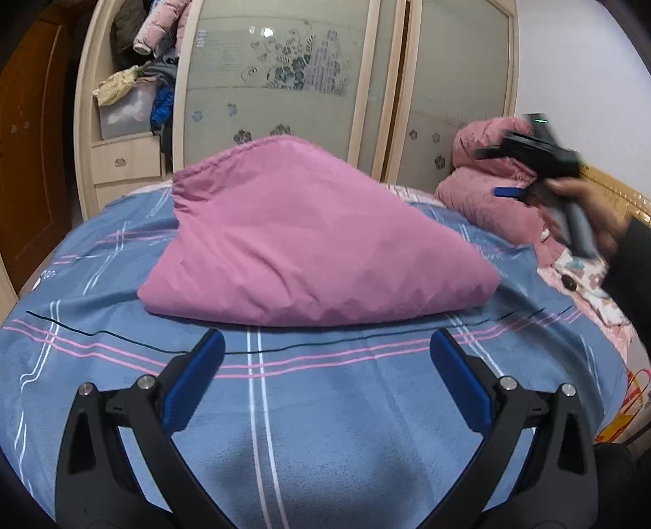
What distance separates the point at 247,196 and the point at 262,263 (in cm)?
12.2

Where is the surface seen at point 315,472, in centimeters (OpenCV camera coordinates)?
(-0.8, 17.8, 15.1)

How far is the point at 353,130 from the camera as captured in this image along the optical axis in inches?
39.27

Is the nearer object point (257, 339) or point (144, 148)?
point (257, 339)

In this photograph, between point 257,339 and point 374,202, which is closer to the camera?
point 257,339

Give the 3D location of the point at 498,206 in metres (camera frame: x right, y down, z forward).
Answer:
(0.606, -0.182, 0.715)

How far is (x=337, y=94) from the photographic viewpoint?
90.1cm

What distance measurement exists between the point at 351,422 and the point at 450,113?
1.39 m

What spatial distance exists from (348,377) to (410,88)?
1210 millimetres

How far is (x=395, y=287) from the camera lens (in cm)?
31.1

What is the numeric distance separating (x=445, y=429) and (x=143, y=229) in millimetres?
607

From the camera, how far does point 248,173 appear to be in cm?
38.3

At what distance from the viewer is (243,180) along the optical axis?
0.38 m

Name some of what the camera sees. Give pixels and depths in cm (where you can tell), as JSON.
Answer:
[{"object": "pink garment", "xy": [309, 244], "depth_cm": 31.1}, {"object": "pink padded quilt", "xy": [488, 191]}, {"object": "brown door", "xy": [28, 163]}, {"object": "blue striped bedspread", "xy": [325, 407], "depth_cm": 21.4}, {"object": "cream wardrobe", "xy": [284, 81], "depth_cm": 82.4}]

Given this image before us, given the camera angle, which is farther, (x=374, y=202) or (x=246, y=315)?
(x=374, y=202)

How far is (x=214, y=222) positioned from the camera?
0.35 m

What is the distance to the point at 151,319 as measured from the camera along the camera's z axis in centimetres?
25.6

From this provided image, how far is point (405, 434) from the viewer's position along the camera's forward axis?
193 millimetres
